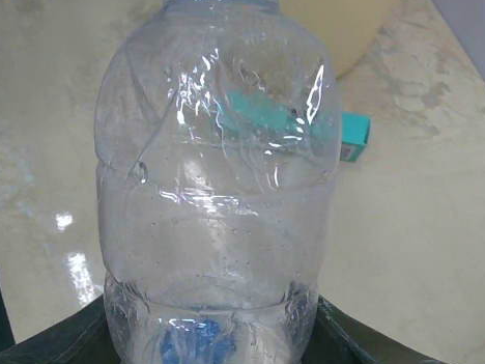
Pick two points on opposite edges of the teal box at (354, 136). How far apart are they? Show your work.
Actual size ≈ 5.8 cm
Opposite edges: (353, 161), (356, 115)
Size in the image = √((356 - 353)² + (161 - 115)²) = 46 px
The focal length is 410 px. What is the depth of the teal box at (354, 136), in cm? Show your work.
Depth = focal length · actual size / size in the image = 410 · 5.8 / 46 = 51.7 cm
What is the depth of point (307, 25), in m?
0.431
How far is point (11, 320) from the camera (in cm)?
48.8
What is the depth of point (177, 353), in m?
0.084
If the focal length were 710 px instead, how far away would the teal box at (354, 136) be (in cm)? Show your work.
Depth = focal length · actual size / size in the image = 710 · 5.8 / 46 = 89.5 cm
